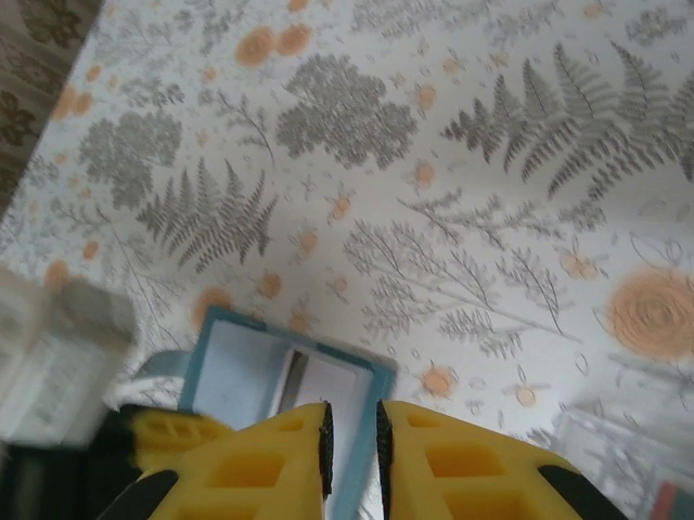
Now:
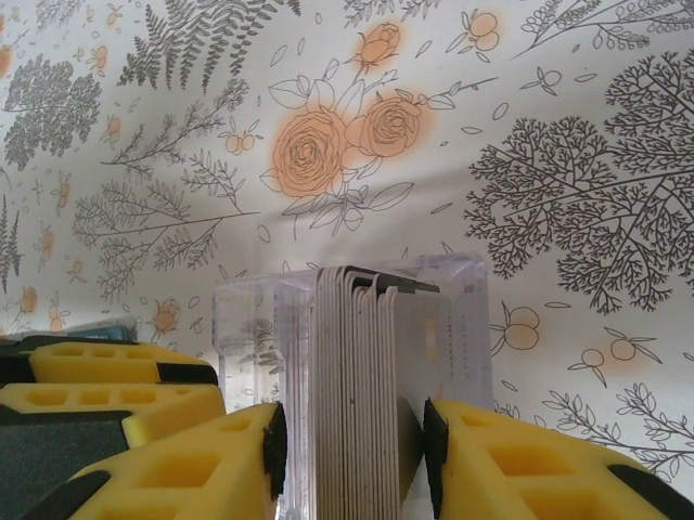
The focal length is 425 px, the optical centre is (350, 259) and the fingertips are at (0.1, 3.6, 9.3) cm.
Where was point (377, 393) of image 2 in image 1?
out of view
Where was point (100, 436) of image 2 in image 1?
out of view
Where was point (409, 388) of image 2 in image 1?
out of view
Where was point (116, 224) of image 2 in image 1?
[402, 268]
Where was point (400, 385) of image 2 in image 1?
out of view
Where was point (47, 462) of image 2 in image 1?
out of view
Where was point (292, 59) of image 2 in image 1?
[667, 220]
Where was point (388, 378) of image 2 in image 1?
out of view
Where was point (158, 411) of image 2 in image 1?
out of view
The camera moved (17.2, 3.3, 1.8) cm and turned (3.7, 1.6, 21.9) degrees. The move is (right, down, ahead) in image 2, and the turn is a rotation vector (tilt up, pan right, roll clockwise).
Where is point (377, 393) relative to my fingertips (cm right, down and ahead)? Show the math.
In image 1: out of view, so can't triangulate
Depth ~ 9.1 cm
Right of the camera = (x - centre x) * depth / focal length = (377 - 350) * 9.1 / 425 = 0.6 cm
Down from the camera = (y - centre y) * depth / focal length = (393 - 259) * 9.1 / 425 = 2.9 cm
From the fingertips = (right, down, depth) - fingertips = (0.6, 2.9, 9.1) - (0.1, 3.6, 9.3) = (0.5, -0.7, -0.2) cm
Between the fingers? yes
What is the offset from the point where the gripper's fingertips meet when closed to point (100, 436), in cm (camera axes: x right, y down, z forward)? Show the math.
In image 1: out of view, so can't triangulate
Depth ~ 11.1 cm
Right of the camera = (x - centre x) * depth / focal length = (100 - 350) * 11.1 / 425 = -6.5 cm
Down from the camera = (y - centre y) * depth / focal length = (436 - 259) * 11.1 / 425 = 4.6 cm
From the fingertips = (right, down, depth) - fingertips = (-6.5, 4.6, 11.1) - (0.1, 3.6, 9.3) = (-6.6, 1.0, 1.8) cm
Between the fingers? no
